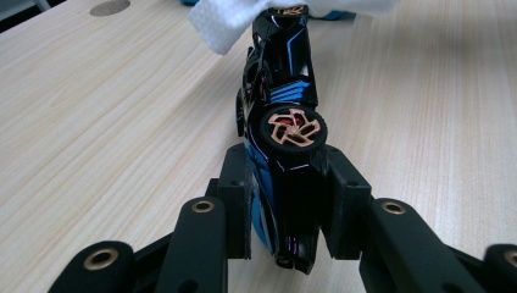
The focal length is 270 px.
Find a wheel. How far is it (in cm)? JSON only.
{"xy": [292, 125], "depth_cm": 7.6}
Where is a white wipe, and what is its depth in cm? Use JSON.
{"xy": [221, 18], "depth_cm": 14.6}
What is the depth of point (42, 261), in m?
0.132
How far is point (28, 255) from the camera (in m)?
0.134
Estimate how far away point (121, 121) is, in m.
0.193
